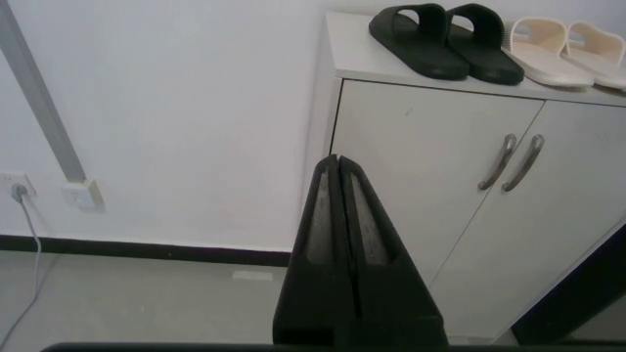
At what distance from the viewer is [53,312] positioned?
695 mm

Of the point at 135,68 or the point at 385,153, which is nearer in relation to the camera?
the point at 385,153

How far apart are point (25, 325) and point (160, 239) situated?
31.4cm

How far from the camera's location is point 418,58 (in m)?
0.29

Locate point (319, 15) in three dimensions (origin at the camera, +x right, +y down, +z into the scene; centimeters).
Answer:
(1.4, -24.7, 47.2)

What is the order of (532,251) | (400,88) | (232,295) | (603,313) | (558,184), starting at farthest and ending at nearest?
(232,295) → (603,313) → (532,251) → (558,184) → (400,88)

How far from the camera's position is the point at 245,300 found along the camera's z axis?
0.76 m

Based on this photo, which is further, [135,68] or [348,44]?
[135,68]

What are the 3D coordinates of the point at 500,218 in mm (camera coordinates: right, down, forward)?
(256, 52, 422)

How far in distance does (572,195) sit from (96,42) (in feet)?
2.34

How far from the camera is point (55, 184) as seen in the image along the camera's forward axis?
0.65 m

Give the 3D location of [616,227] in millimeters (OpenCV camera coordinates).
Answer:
(430, 66, 435)

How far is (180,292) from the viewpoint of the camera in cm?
75.3

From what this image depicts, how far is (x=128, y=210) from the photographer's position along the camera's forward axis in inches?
27.75

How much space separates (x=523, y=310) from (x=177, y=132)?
72.0 centimetres

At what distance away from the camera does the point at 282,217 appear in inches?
28.79

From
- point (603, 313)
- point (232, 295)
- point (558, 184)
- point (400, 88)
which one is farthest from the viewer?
point (232, 295)

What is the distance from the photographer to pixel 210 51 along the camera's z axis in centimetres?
50.0

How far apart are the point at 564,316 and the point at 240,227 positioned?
0.71 m

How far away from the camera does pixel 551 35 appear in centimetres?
37.1

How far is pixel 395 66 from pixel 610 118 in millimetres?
242

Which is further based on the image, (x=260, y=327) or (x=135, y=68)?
(x=260, y=327)

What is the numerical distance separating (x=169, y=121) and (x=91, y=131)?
15.1 cm
